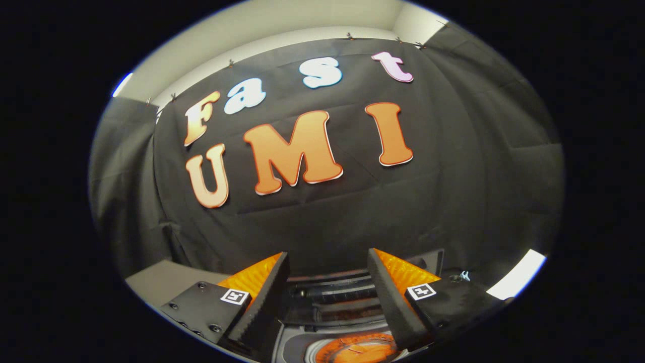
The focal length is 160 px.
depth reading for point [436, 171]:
25.2 in.
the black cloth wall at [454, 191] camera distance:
25.3 in.
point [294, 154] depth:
25.0 in.
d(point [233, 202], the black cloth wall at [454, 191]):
42.7 in.
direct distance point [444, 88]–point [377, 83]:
18.7 in.
